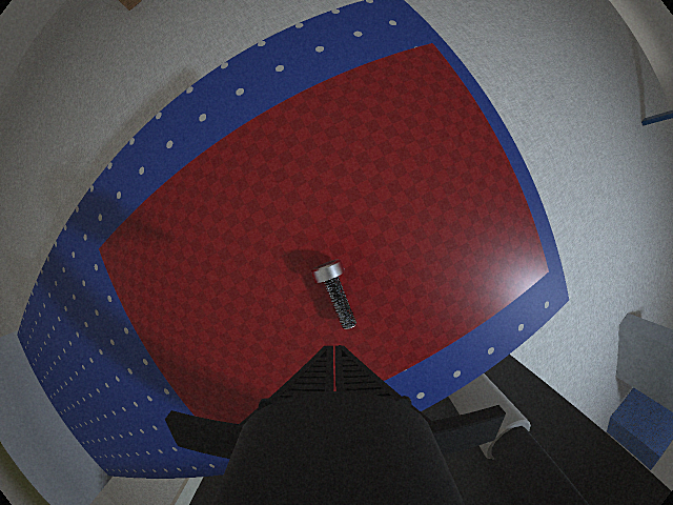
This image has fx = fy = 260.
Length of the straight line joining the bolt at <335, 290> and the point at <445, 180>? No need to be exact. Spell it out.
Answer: Six inches.
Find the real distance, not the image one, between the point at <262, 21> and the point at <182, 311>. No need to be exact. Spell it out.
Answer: Forty-nine inches.
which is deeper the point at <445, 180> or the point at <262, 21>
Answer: The point at <262, 21>.
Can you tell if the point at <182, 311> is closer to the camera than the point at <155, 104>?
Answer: Yes.
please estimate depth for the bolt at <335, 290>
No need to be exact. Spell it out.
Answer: Nine inches.
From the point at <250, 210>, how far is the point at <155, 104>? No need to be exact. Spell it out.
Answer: Forty-five inches.
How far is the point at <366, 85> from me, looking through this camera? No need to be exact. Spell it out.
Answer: Nine inches.
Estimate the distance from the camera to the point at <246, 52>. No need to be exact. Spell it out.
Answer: Nine inches.
